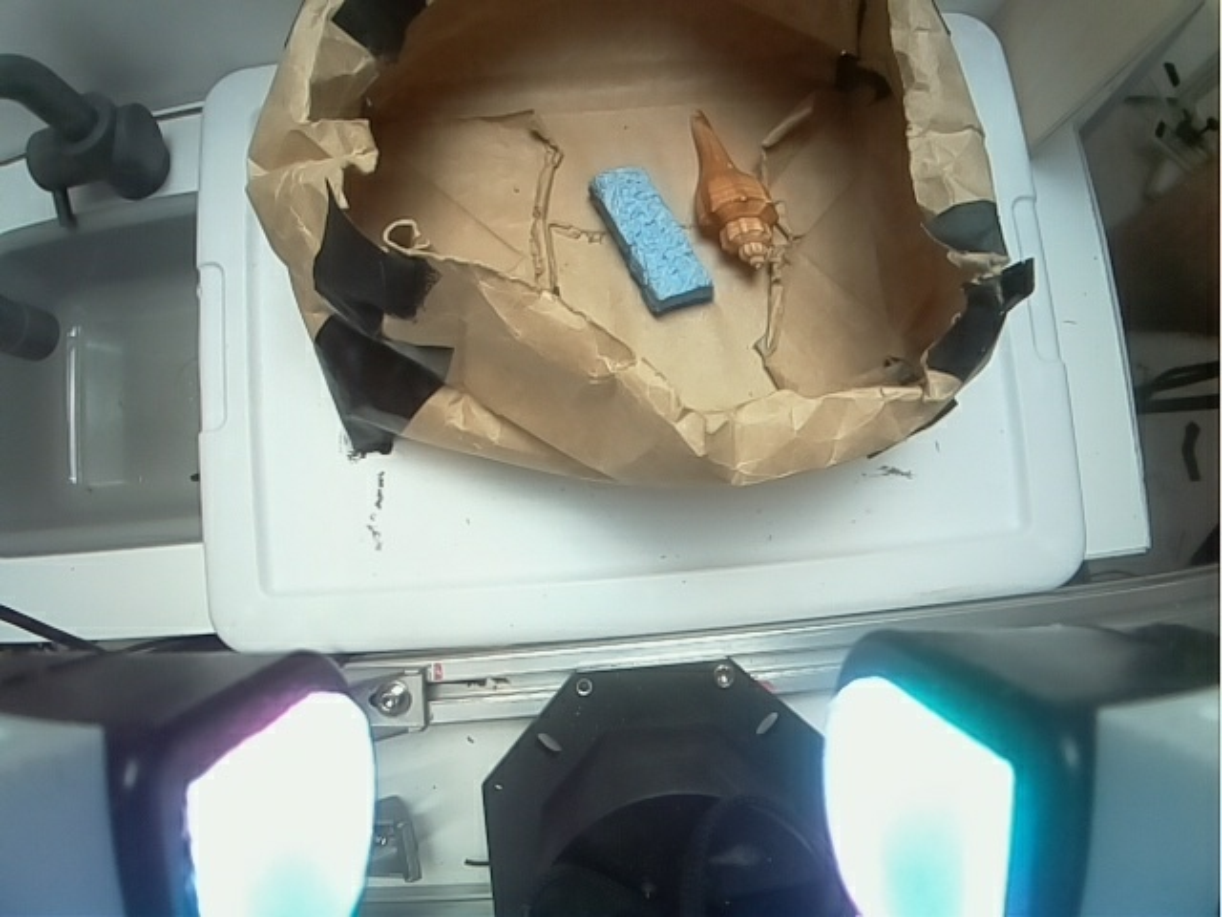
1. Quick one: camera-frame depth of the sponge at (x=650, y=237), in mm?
290 millimeters.
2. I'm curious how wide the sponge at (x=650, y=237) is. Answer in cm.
3.0 centimeters.
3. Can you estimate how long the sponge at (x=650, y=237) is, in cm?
7.4 centimeters.
